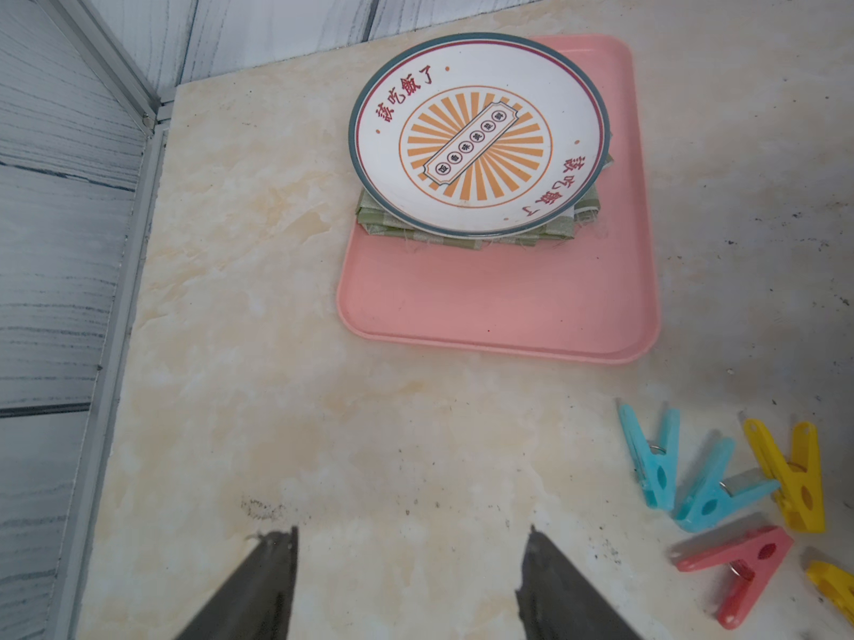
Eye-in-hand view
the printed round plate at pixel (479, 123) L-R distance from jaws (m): right: 0.072
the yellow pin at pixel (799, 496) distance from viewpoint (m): 0.186
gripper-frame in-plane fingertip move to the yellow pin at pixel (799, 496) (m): right: 0.212, then down: 0.065
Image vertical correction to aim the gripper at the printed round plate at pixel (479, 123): up
